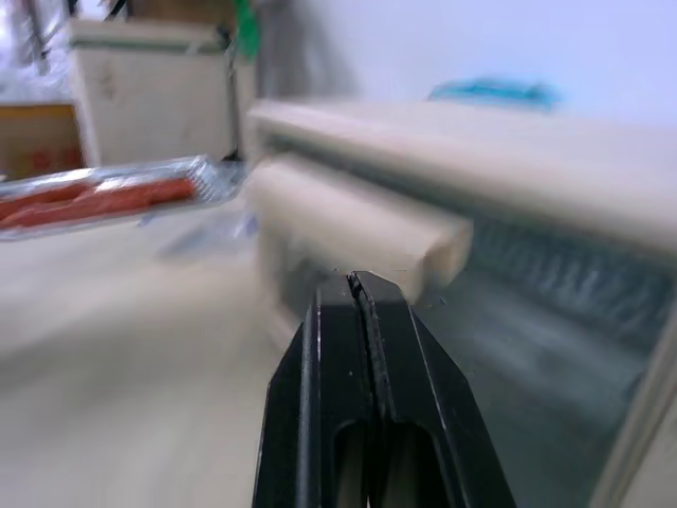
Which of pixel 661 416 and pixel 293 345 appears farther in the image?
pixel 661 416

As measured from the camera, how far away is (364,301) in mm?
77

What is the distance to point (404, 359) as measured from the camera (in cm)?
6.4

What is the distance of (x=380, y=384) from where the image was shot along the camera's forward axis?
0.200 ft

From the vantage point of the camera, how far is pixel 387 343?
6.7cm

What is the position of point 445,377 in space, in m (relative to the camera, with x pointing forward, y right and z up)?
(0.063, 0.017, -0.019)

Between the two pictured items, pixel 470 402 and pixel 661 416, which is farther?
pixel 661 416

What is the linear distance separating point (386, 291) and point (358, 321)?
0.43 inches

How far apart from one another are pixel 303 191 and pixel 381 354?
162mm

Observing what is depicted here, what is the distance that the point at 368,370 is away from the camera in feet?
0.210

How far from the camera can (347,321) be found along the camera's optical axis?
7.2 centimetres

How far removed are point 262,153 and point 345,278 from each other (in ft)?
0.709

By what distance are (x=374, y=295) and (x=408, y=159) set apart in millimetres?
108

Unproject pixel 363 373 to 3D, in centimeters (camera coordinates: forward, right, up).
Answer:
(6.3, 0.5, -1.8)

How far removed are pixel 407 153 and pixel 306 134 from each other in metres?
0.082

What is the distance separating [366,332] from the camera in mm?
70

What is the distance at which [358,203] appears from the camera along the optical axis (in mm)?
189

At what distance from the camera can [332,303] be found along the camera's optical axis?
78 millimetres

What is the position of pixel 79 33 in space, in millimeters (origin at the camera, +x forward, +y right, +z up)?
(822, -505, 438)

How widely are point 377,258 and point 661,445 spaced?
0.341ft
